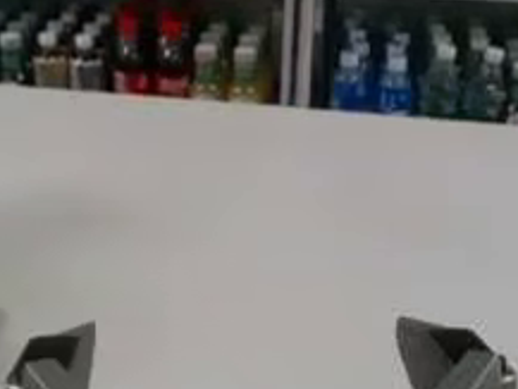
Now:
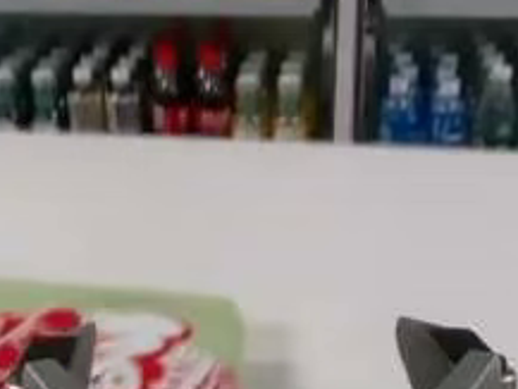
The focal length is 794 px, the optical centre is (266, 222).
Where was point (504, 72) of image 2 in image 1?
[449, 52]
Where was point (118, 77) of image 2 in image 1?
[82, 42]
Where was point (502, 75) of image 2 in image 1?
[447, 54]
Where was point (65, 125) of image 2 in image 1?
[30, 84]
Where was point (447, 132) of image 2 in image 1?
[393, 107]
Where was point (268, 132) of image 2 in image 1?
[225, 98]
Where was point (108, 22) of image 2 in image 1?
out of view
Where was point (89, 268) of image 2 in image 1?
out of view
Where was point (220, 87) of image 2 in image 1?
[180, 55]
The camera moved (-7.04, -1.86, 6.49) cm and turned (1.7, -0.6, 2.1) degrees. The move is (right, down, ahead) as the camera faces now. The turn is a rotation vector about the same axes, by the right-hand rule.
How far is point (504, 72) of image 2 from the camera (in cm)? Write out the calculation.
Match in image 1: (449, 52)
Lens distortion: small
Without the rotation = (449, 52) rotated by (-1.7, 0.6, -2.1) degrees = (451, 69)
Shift in x = 451 - 504 = -53 px
Pixels from centre = 451 - 266 = 185 px
Depth = (focal length * move right - pixels from centre * move ahead) / shift = (794 * (-7.04) - 185 * 6.49) / (-53) = (-5589.76 - 1200.65) / (-53) = -6790.41 / (-53) = 128.1 cm
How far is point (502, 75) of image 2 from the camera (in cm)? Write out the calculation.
Match in image 1: (447, 54)
Lens distortion: small
Without the rotation = (447, 54) rotated by (-1.7, 0.6, -2.1) degrees = (449, 71)
Shift in x = 449 - 502 = -53 px
Pixels from centre = 449 - 266 = 183 px
Depth = (focal length * move right - pixels from centre * move ahead) / shift = (794 * (-7.04) - 183 * 6.49) / (-53) = (-5589.76 - 1187.67) / (-53) = -6777.43 / (-53) = 127.9 cm
